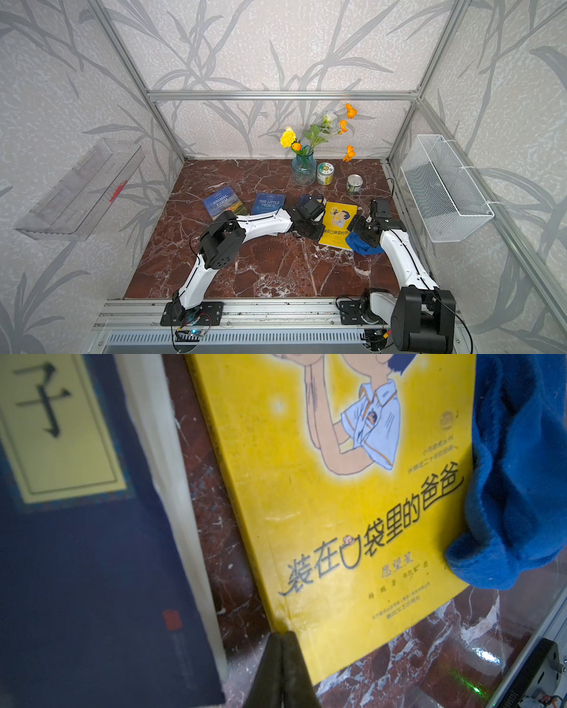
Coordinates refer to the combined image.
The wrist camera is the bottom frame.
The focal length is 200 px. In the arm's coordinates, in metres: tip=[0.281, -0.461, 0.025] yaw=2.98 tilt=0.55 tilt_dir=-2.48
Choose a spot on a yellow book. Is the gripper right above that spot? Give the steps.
Yellow book: pixel (306, 506)
Going straight down, the gripper lands at: (280, 639)
Error right in the image: about 0.012 m
Error up in the image: about 0.061 m
Image right, in the arm's axes = (cos(yaw), sin(yaw)) = (cos(2.98), sin(2.98)) = (-0.987, 0.161)
Image up, in the arm's axes = (-sin(yaw), cos(yaw)) = (-0.161, -0.987)
Move = error right * image right + error up * image up = 0.012 * (-0.987, 0.161) + 0.061 * (-0.161, -0.987) = (-0.022, -0.058) m
Goal = tip + move = (0.281, -0.461) + (-0.022, -0.058) = (0.259, -0.519) m
Distance to move = sqrt((-0.022)^2 + (-0.058)^2) = 0.062 m
Lined up (within 0.02 m)? 0.062 >= 0.02, so no
